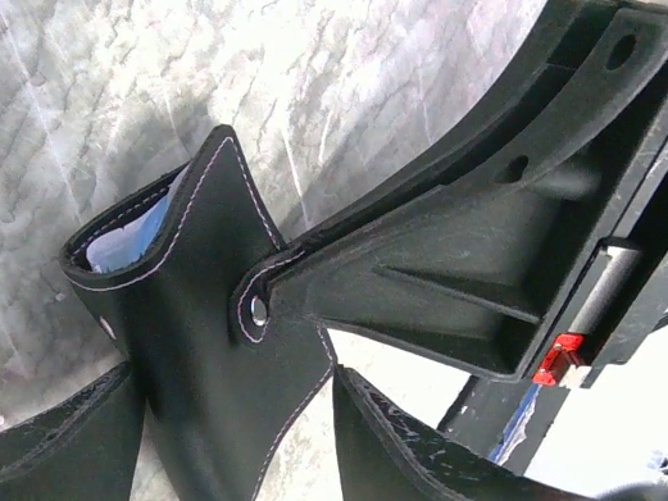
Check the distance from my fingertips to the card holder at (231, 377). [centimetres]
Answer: 1.2 cm.
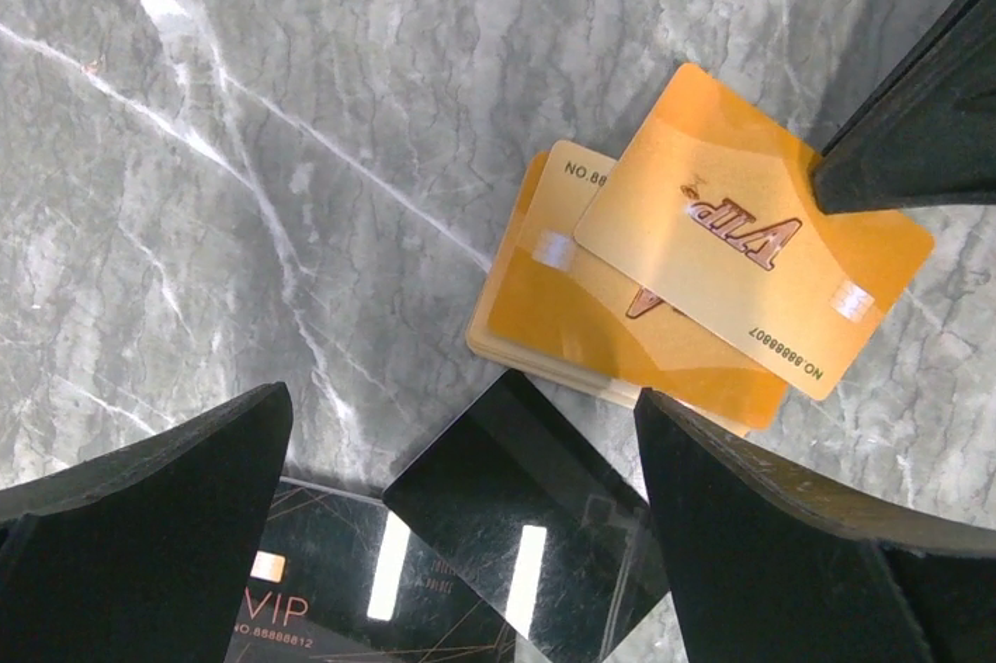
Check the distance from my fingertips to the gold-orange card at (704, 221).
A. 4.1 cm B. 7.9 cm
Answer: B
